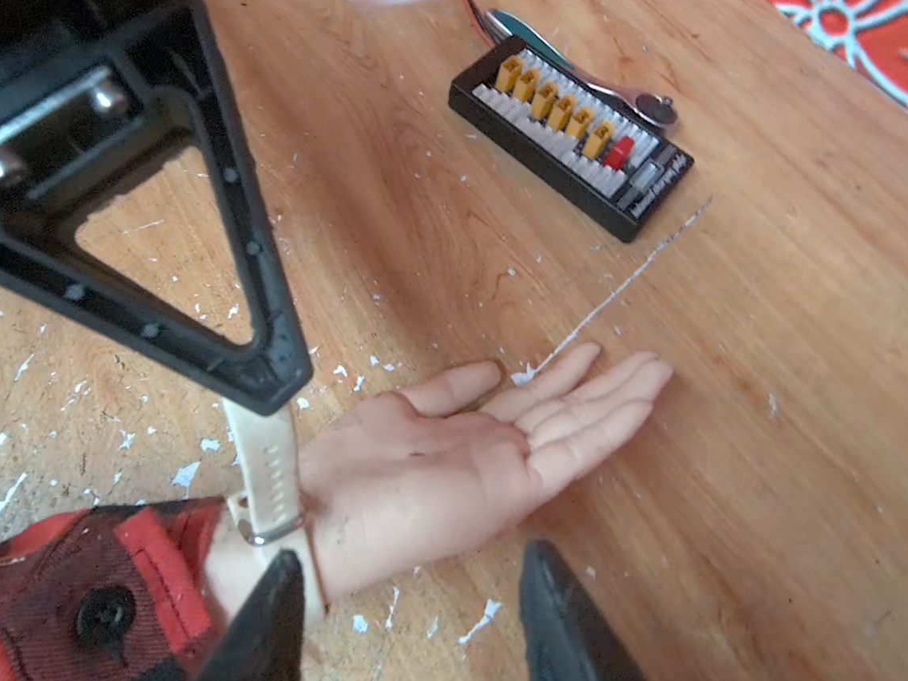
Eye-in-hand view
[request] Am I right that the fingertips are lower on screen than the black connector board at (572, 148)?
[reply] Yes.
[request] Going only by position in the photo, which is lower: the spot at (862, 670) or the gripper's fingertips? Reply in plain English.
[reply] In the photo, the spot at (862, 670) appears lower than the gripper's fingertips.
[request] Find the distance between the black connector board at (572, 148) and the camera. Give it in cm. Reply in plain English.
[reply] From where the picture was taken, the black connector board at (572, 148) is about 32.4 centimetres away.
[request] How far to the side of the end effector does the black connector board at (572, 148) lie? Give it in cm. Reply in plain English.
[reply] In the left-right direction, the black connector board at (572, 148) is displaced from the claw by 9.3 centimetres to the right.
